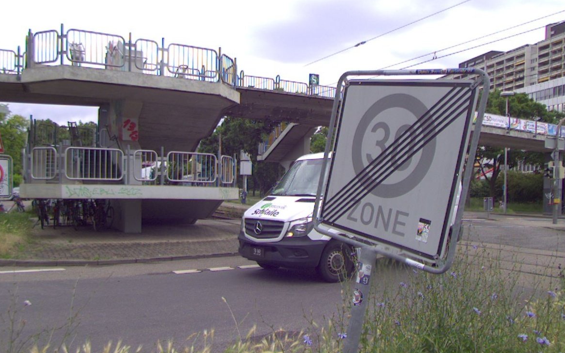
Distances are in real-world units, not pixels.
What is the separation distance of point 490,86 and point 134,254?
911 centimetres

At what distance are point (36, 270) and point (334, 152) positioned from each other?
23.6ft

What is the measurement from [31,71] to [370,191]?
11.9 metres

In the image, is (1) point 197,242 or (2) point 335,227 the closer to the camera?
(2) point 335,227

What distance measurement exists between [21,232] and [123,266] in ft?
19.8

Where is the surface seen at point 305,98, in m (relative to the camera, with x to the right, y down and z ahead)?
(1.15, -3.84, 24.72)

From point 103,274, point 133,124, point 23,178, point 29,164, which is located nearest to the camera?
point 103,274

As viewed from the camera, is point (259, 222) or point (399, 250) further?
point (399, 250)

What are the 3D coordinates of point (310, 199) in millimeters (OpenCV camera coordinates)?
(159, 129, 2785)

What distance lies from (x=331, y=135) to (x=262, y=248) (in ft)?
19.1

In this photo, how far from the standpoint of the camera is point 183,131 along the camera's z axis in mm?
17146

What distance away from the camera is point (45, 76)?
11886mm

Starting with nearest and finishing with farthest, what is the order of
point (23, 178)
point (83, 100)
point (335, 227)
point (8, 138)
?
point (335, 227), point (23, 178), point (83, 100), point (8, 138)

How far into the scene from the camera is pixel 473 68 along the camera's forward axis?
217 cm

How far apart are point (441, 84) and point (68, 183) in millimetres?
11215

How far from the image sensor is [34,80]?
480 inches

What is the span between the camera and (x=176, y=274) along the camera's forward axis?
813 centimetres

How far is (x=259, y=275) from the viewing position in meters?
8.24

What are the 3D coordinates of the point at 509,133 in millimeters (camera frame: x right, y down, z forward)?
(15772, -2872, 34004)

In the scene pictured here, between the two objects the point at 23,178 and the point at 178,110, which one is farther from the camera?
the point at 178,110

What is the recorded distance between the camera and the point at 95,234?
12795mm

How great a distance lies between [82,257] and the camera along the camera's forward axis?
31.3 ft

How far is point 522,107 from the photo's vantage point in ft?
195
